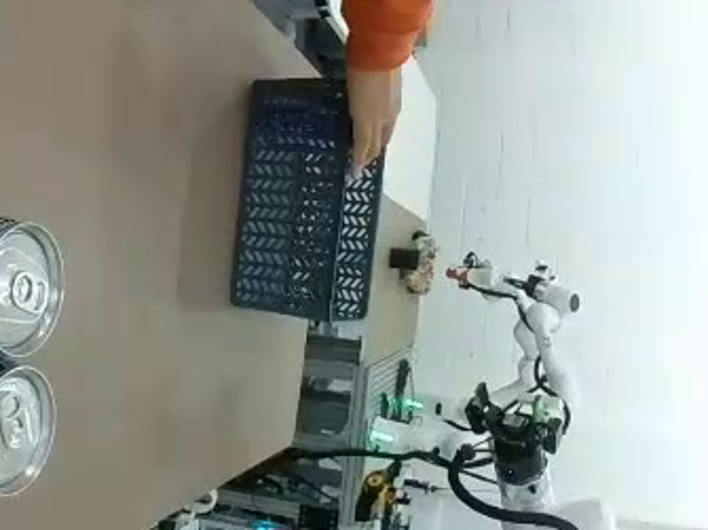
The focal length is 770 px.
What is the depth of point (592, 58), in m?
3.962
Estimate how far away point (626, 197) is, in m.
4.005
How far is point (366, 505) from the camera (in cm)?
302.3
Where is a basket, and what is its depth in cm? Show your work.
Location: (307, 220)
Opposite edges: (298, 316), (322, 81)
Size in the image = sqrt((322 - 298)^2 + (316 - 81)^2) = 236 px
Physical size ≈ 27.7 cm
Depth = focal length * physical size / size in the image = 770 * 27.7 / 236 = 90.4 cm
